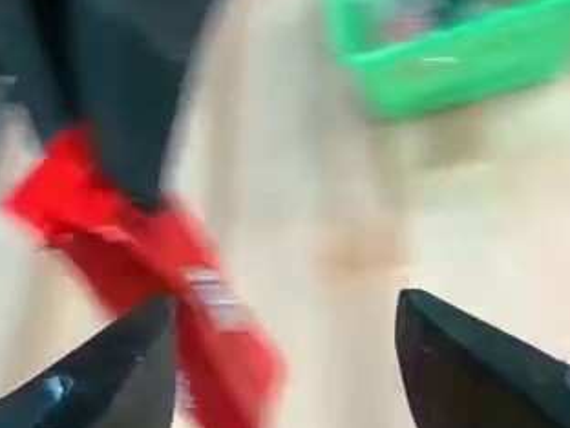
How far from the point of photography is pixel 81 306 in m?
0.30

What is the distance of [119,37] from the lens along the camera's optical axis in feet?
0.37

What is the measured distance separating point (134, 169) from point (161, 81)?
0.065 ft

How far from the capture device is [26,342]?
30.1cm

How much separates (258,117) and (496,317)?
0.17 metres

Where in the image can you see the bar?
[159,288]

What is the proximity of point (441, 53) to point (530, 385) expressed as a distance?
211mm

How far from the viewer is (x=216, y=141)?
1.121 feet

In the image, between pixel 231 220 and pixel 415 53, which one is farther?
pixel 231 220

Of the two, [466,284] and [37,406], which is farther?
[466,284]

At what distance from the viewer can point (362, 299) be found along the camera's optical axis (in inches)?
10.09

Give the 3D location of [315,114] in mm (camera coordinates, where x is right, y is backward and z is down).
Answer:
(16, -329, -55)

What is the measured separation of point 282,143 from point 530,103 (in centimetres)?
12.3

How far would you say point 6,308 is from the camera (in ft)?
1.05

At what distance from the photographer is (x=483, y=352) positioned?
0.266ft

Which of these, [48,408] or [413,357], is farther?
[413,357]

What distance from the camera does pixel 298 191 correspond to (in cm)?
30.1

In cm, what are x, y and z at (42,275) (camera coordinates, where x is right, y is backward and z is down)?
(-13.6, -32.5, 3.4)
